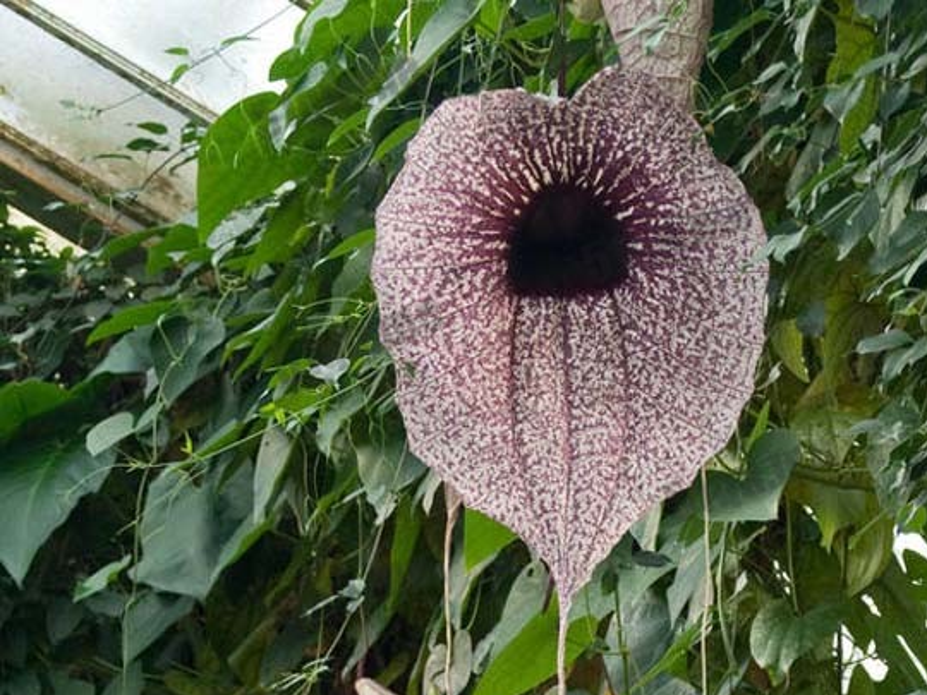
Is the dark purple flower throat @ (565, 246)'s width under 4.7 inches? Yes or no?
Yes.
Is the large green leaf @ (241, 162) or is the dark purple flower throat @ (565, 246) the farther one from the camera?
The large green leaf.
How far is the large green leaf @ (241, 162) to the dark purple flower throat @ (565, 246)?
Around 32.9 inches.
